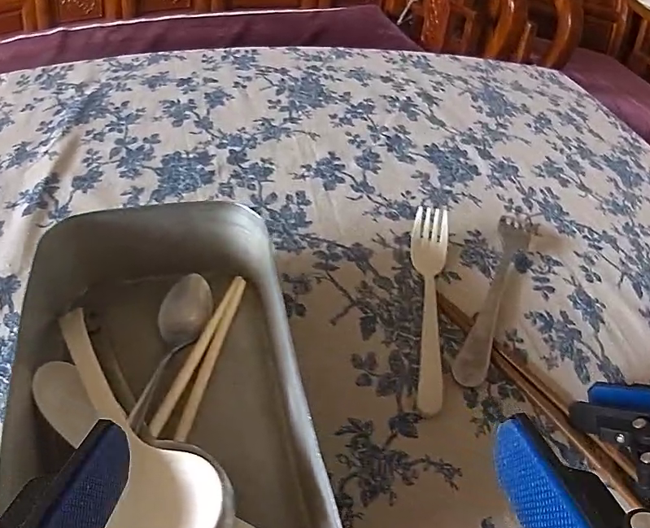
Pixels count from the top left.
From the camera, how far is the point at <372, 179>? Roughly is fine. Answer: around 16 in
How far off is the point at <372, 179> from the point at <582, 431>? Roughly is fine. Answer: around 10 in
So is the point at <602, 198> further from the camera than 34 in, would you say? Reply YES or NO. Answer: NO
Please determine how far apart the point at <91, 157> and the point at <104, 475> are. Roughly is fine. Answer: around 14 in
What's the distance to the point at <104, 475> from the camera position? Roughly is fine. Answer: around 4 in
